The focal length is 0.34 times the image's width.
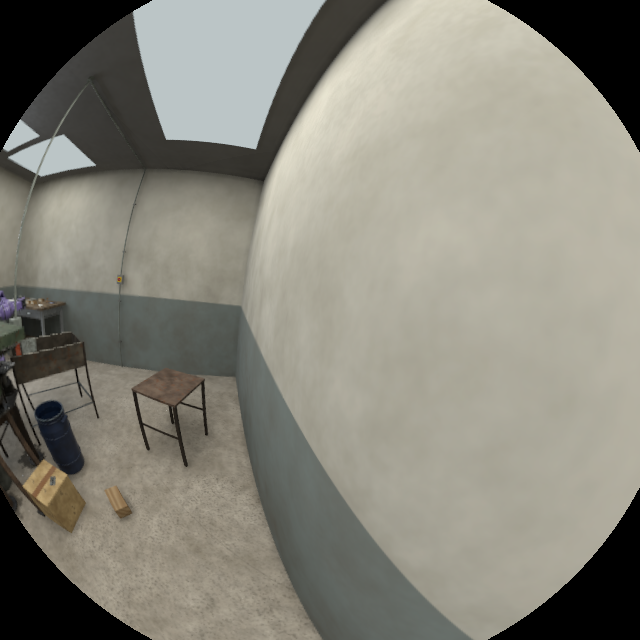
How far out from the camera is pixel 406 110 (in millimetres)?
234

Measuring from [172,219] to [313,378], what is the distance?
3.121 m

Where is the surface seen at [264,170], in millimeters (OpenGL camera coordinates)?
(-742, 1999, -2369)

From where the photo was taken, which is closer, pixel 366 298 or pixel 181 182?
pixel 366 298

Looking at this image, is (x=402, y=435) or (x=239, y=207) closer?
(x=402, y=435)

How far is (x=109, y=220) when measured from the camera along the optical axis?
6.065 ft

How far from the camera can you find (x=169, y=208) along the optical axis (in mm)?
2248

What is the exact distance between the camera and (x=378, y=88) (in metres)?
0.298

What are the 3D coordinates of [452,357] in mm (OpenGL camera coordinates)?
(134, -38, -190)

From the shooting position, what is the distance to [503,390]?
133 mm

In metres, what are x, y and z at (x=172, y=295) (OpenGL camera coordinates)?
(-2.042, 0.339, -2.524)

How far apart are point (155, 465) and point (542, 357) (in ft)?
6.884

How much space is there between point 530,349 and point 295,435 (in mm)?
602

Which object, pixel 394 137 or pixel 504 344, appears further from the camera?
pixel 394 137

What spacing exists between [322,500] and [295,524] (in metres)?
0.340

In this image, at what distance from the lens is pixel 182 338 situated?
2.681 m

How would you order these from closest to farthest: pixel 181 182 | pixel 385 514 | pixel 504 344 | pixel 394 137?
pixel 504 344 < pixel 385 514 < pixel 394 137 < pixel 181 182

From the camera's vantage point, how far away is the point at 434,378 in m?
0.207

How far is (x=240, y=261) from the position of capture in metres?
2.837

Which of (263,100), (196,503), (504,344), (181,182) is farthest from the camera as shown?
(181,182)

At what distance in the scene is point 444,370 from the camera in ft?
0.645

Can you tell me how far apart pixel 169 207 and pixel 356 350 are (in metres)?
3.300

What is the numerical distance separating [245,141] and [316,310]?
7.692 ft
